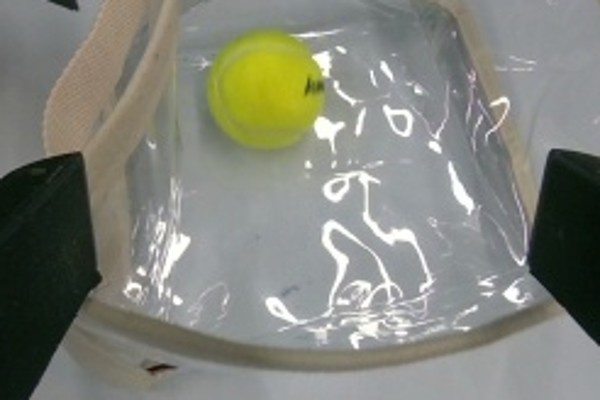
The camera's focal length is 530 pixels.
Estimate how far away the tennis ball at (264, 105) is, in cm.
29.6
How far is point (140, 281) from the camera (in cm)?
31.0
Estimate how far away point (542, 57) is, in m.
0.357
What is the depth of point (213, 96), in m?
0.302
